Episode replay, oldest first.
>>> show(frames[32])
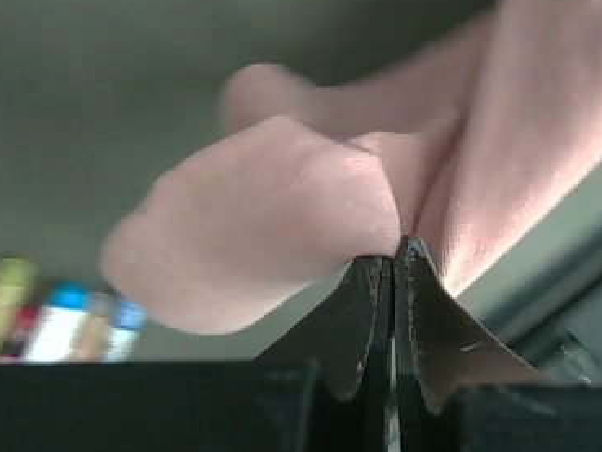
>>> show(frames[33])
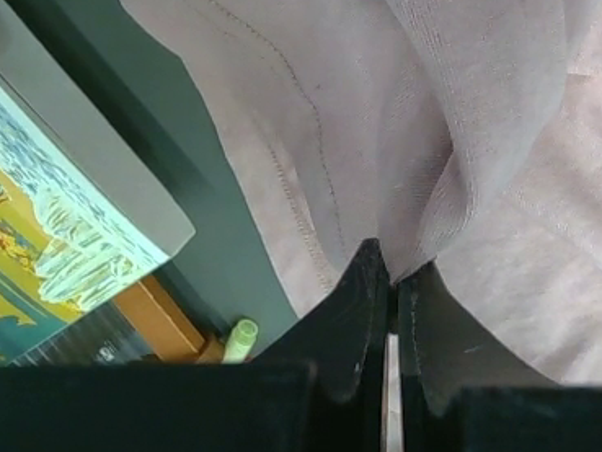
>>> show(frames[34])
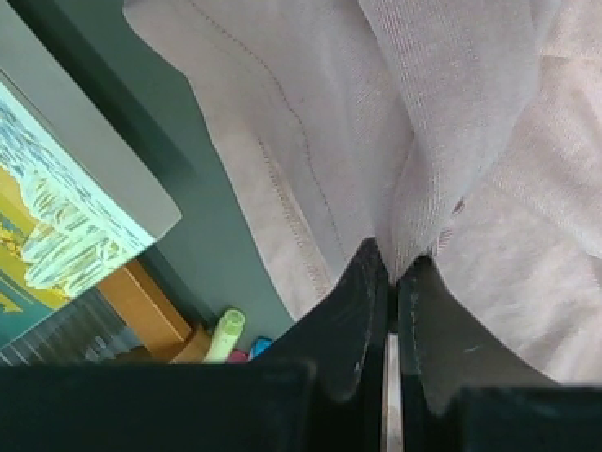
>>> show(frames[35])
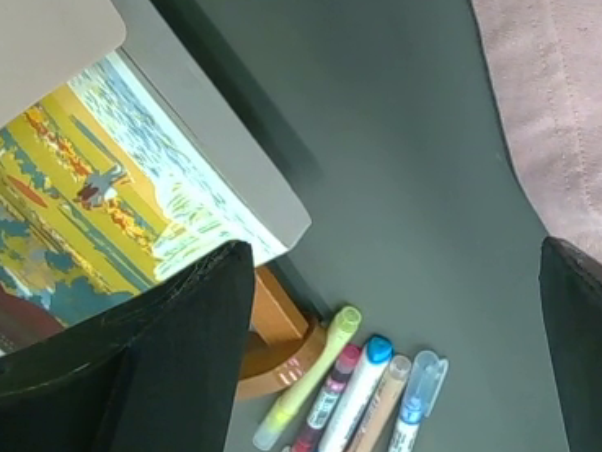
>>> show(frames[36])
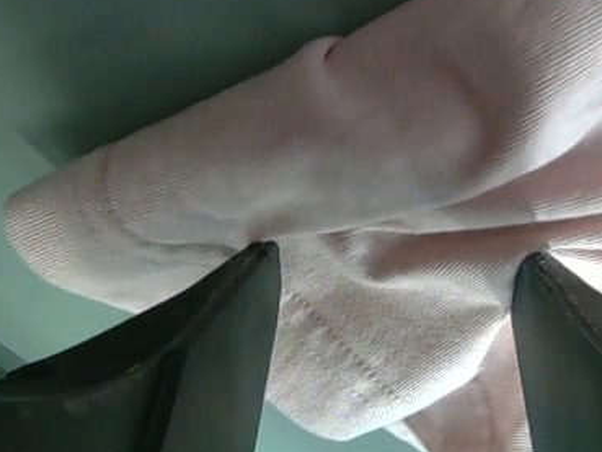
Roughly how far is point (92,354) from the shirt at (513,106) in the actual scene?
Straight line: 0.074 m.
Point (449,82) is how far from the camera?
That's 0.108 m.
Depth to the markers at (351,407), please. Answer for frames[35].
Somewhere near 0.323 m.
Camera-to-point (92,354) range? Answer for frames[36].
Estimated at 0.088 m.
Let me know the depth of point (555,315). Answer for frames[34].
Looks like 0.263 m.
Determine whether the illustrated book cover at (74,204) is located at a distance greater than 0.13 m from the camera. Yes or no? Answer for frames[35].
yes
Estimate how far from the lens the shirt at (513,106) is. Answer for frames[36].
Close to 0.104 m.
